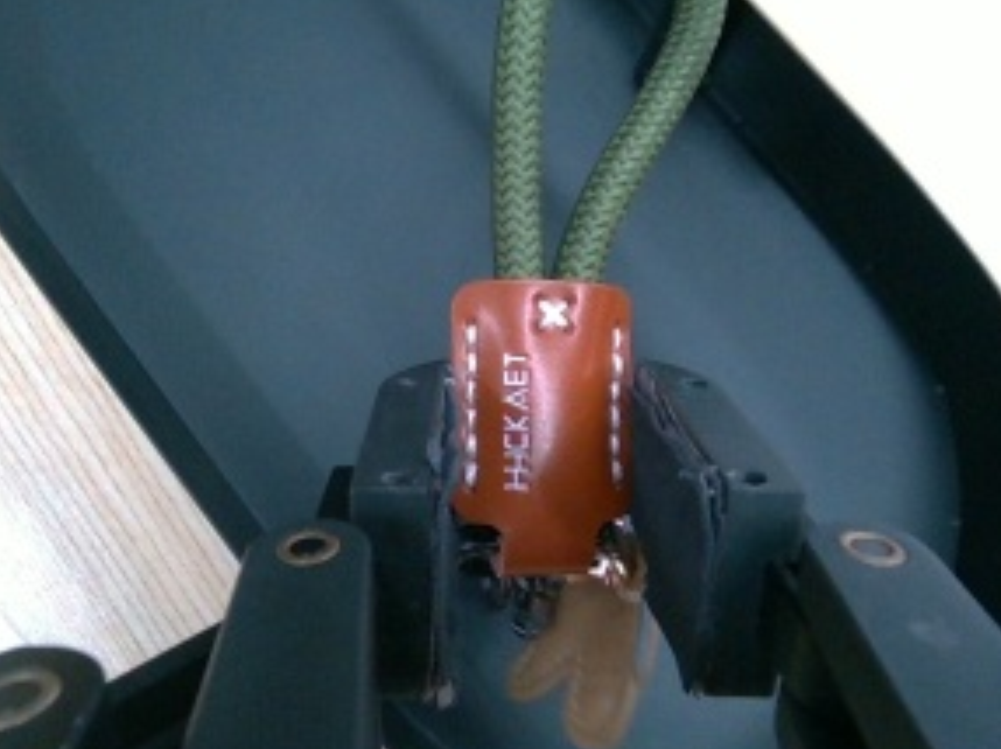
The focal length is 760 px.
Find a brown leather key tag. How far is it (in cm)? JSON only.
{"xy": [544, 362], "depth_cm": 8.6}
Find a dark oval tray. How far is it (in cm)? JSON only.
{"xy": [208, 124], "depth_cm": 18.4}
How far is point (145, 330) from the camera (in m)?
0.17
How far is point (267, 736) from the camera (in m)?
0.05
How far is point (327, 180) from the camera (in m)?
0.18
